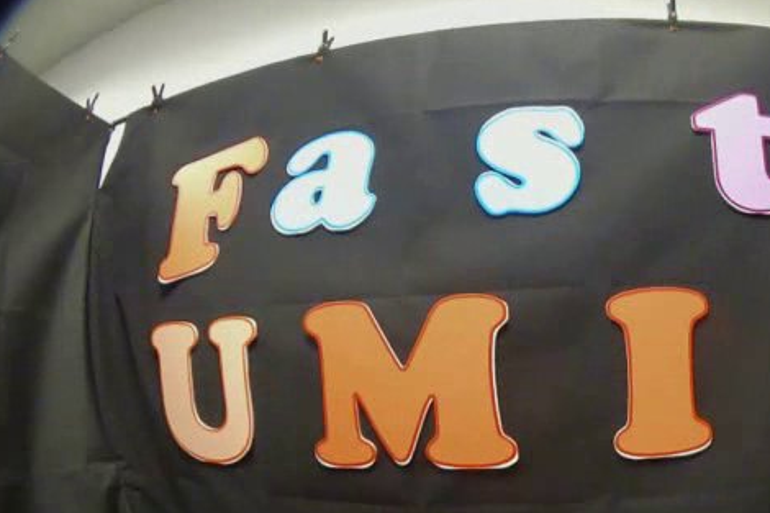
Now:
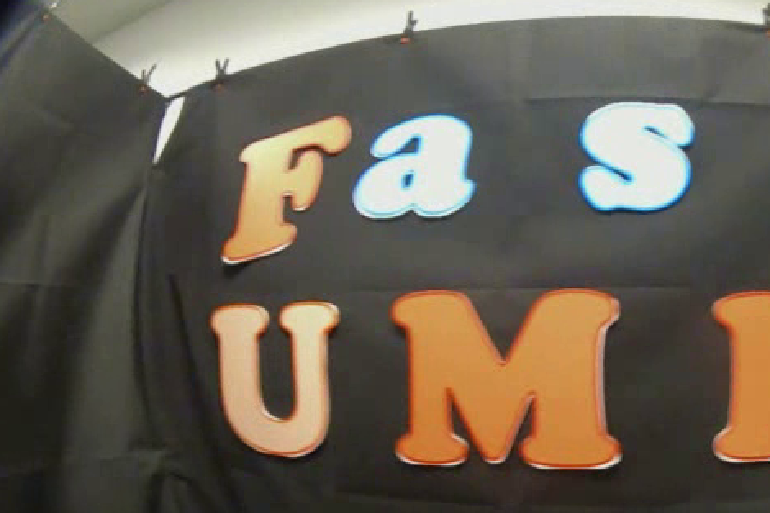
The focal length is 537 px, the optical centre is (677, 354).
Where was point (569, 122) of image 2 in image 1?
[465, 130]
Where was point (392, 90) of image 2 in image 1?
[305, 109]
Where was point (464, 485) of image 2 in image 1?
[379, 487]
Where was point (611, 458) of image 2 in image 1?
[510, 457]
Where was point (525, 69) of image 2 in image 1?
[426, 81]
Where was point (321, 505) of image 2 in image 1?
[258, 509]
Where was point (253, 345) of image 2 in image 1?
[187, 359]
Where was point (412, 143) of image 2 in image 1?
[322, 159]
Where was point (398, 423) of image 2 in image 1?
[315, 429]
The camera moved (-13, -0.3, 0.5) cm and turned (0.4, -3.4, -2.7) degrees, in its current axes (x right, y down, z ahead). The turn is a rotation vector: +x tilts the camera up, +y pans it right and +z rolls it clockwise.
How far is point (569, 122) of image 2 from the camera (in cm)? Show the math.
In image 1: (465, 130)
Lens distortion: too large to triangulate
Depth ≈ 98.4 cm
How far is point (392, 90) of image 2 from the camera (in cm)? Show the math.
In image 1: (305, 109)
Lens distortion: too large to triangulate
Depth ≈ 96.7 cm
